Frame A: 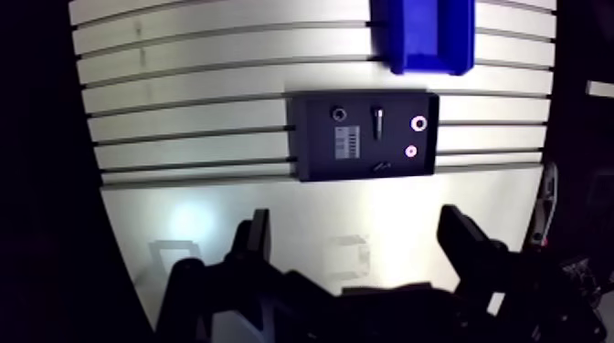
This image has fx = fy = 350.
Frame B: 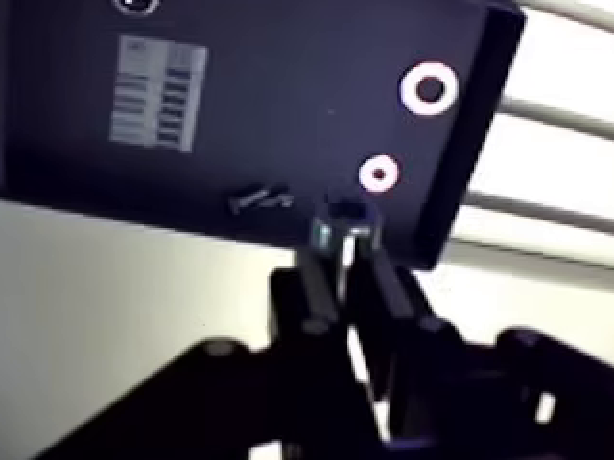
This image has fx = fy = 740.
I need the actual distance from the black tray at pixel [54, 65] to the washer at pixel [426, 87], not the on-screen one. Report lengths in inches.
about 6.2in
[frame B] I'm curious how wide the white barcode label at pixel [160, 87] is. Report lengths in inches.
about 1.4in
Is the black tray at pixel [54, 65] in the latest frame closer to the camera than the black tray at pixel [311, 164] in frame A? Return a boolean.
true
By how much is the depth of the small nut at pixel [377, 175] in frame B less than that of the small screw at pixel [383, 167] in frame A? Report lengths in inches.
8.2in
